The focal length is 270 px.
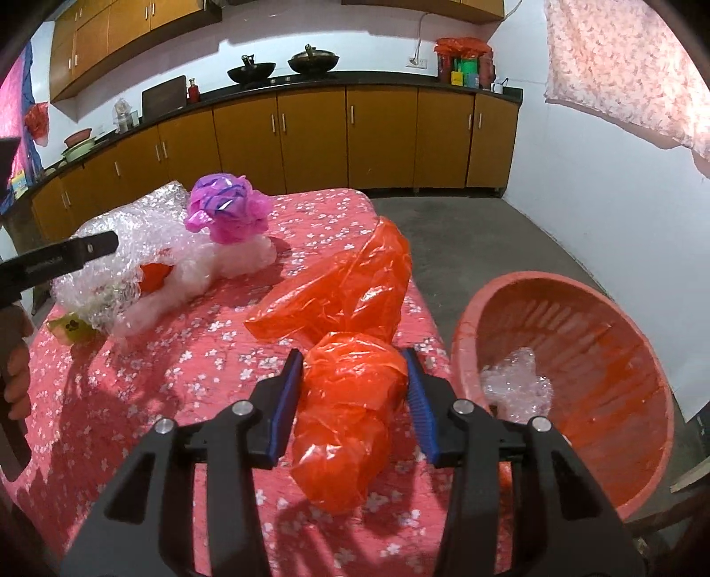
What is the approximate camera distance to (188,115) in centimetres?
110.8

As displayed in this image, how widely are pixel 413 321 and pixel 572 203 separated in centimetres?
153.8

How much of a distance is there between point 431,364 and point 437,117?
163.7 cm

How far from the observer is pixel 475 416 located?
0.226 ft

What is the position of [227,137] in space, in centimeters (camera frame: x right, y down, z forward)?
(-71.5, -86.3, 126.2)

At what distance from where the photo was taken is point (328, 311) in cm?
12.2

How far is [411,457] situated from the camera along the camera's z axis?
5.22 inches

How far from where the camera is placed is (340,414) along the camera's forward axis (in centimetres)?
8.4

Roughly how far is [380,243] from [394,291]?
0.024 meters

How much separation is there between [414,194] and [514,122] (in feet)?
3.007

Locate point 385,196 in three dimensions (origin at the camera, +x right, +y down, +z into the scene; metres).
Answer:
(0.211, -0.600, 1.697)

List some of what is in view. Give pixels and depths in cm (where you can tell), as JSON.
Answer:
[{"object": "orange plastic bag", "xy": [351, 391], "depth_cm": 9.2}, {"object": "white wall", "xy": [621, 187]}, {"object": "orange basket", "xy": [573, 306], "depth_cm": 25.6}]

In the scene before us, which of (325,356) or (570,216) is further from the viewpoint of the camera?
(570,216)

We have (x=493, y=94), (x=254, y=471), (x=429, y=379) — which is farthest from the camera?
(x=493, y=94)

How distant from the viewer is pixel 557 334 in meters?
0.281

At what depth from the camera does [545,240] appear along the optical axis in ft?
4.252

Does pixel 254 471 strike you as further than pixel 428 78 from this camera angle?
No

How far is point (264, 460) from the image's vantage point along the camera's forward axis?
59 mm
